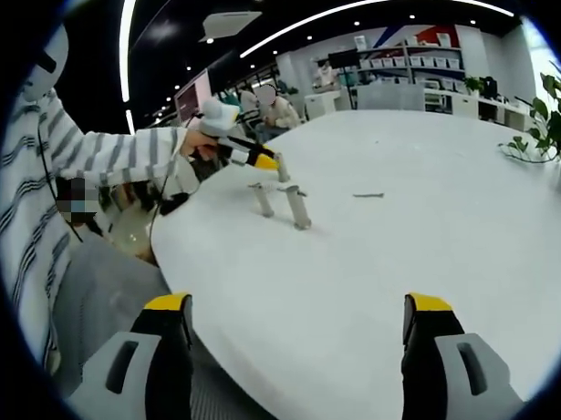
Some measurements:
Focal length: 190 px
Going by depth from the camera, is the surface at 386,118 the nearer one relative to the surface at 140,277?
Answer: No.
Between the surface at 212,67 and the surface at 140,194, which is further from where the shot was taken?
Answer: The surface at 140,194.
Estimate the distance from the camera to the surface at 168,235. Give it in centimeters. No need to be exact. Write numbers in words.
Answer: Forty-one centimetres.
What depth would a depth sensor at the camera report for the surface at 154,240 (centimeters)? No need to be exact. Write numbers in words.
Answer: Forty-one centimetres.
